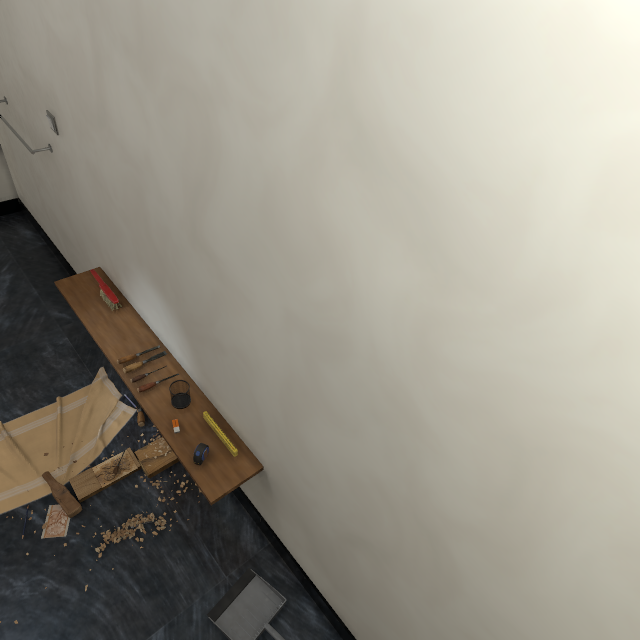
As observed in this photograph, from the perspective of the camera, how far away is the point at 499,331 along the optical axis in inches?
31.34

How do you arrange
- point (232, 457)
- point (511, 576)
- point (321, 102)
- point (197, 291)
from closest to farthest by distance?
point (321, 102) → point (511, 576) → point (197, 291) → point (232, 457)

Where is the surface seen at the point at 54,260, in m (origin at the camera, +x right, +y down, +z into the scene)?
(-1.870, -0.419, 3.430)

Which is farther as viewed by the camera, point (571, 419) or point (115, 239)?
point (115, 239)

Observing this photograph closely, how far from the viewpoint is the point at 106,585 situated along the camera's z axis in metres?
2.020

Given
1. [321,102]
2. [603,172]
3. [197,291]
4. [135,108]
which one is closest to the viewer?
[603,172]

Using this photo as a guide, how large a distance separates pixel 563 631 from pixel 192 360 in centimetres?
157.6

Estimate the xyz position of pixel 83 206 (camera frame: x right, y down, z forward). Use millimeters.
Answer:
(-1179, -566, 2428)

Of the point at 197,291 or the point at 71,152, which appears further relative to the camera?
the point at 71,152

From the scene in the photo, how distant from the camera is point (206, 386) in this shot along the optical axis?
2071 millimetres

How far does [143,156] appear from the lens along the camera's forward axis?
161.6cm

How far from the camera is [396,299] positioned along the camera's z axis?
954 millimetres

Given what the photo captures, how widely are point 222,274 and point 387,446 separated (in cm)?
72.6

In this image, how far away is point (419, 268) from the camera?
2.871ft

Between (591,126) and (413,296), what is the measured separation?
1.352ft

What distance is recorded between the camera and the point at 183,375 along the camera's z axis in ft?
7.193

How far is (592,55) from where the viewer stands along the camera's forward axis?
0.548 m

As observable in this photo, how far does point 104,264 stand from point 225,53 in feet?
5.881

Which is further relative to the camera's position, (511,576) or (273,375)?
(273,375)

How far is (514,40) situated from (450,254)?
0.315m

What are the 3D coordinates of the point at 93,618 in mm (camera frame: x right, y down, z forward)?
(-898, 1184, 1932)

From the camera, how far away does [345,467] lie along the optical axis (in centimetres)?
139.7

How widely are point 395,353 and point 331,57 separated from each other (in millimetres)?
570
